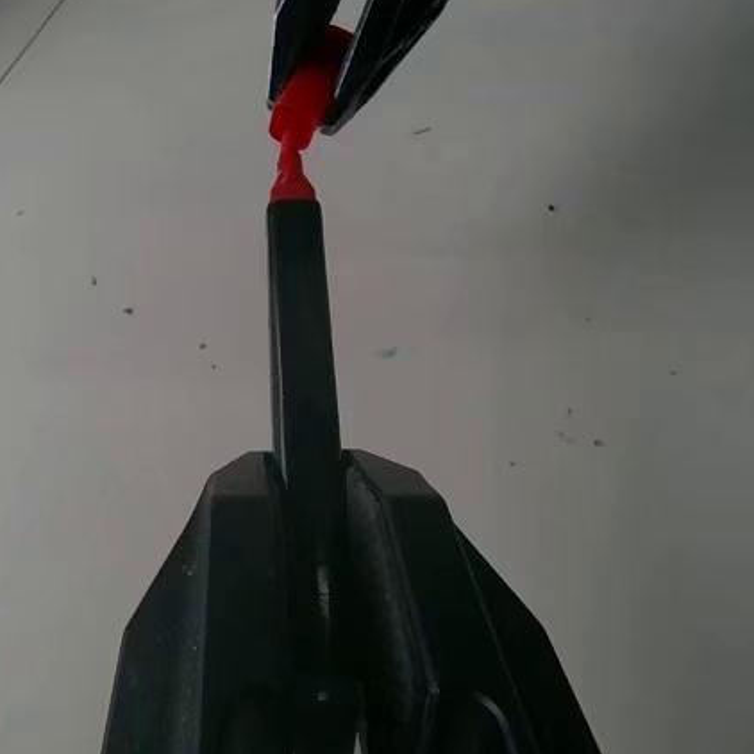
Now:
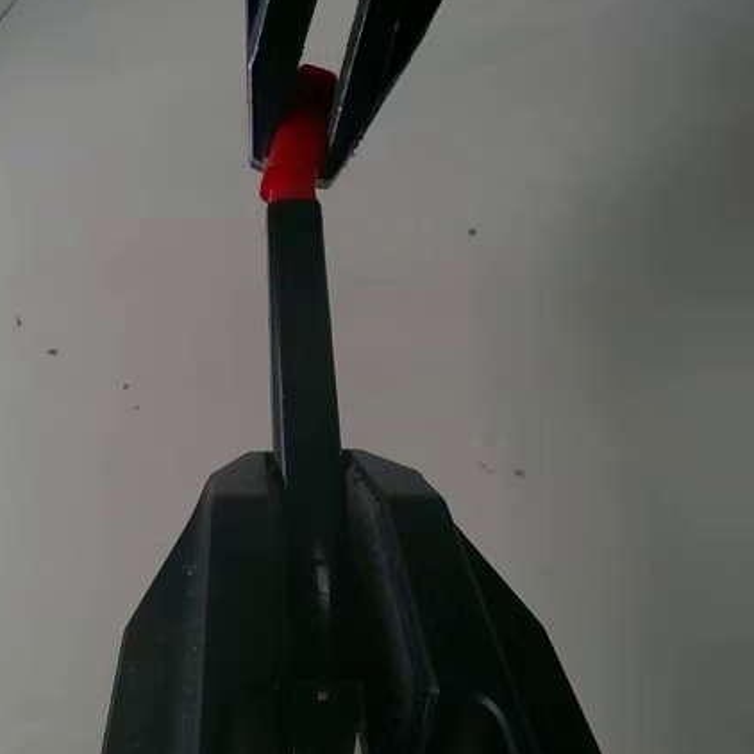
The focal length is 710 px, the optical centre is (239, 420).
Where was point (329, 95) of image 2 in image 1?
[348, 50]
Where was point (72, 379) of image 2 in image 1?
[107, 319]
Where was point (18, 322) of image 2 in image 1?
[61, 267]
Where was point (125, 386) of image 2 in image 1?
[156, 326]
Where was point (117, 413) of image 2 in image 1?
[146, 350]
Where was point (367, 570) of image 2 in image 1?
on the gripper
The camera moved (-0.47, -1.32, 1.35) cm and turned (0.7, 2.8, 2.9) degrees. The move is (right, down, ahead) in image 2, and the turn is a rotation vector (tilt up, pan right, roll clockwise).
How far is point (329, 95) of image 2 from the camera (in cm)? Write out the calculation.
Same point in image 1: (348, 50)
Lens distortion: small
Corrected for the turn = (348, 50) rotated by (-0.7, -2.8, -2.9) degrees = (294, 59)
Disparity in y = 59 - 95 = -36 px
Pixels from centre = 59 - 420 = -361 px
Depth = (focal length × move down - pixels from centre × move ahead) / disparity = (710 × (-1.32) - (-361) × 1.35) / (-36) = (-937.2 - (-487.35)) / (-36) = -449.85 / (-36) = 12.5 cm
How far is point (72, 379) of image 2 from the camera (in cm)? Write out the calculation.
Same point in image 1: (107, 319)
Lens distortion: small
Corrected for the turn = (107, 319) rotated by (-0.7, -2.8, -2.9) degrees = (66, 335)
Disparity in y = 335 - 379 = -44 px
Pixels from centre = 335 - 420 = -85 px
Depth = (focal length × move down - pixels from centre × move ahead) / disparity = (710 × (-1.32) - (-85) × 1.35) / (-44) = (-937.2 - (-114.75)) / (-44) = -822.45 / (-44) = 18.7 cm
